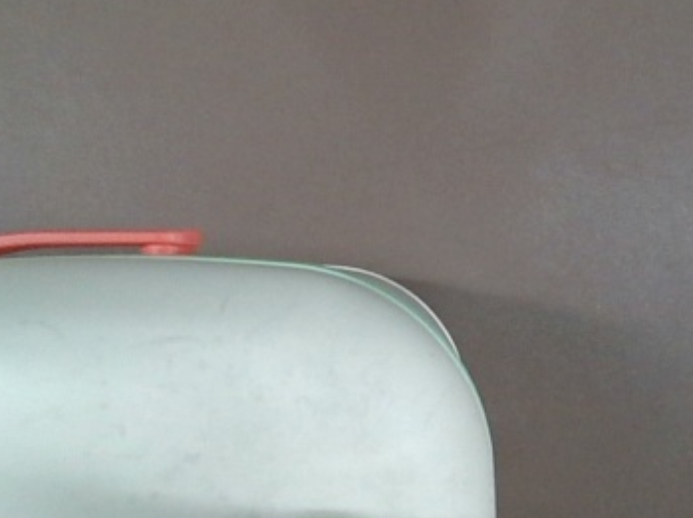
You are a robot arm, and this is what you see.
Q1. camera to the surface at (x=145, y=231) distance pls
No need to be exact. Spell it out.
A1. thirty-seven centimetres

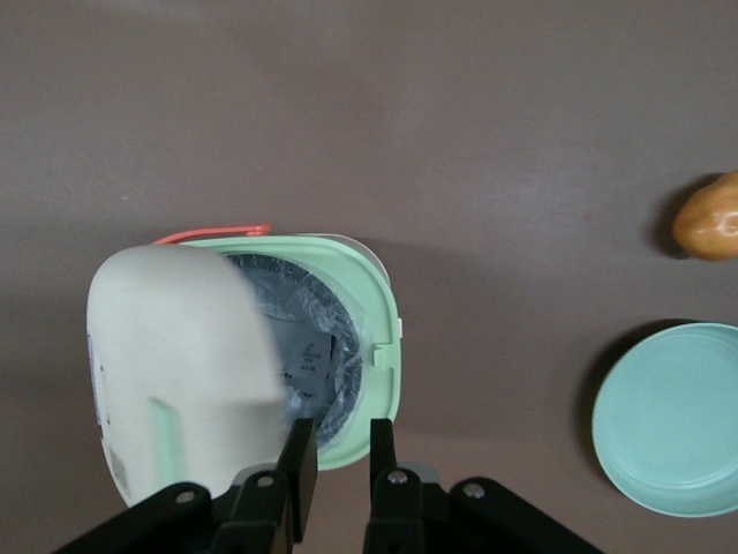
Q2. camera to the surface at (x=303, y=94) distance pls
No need to be exact. Spell it out.
A2. forty-two centimetres

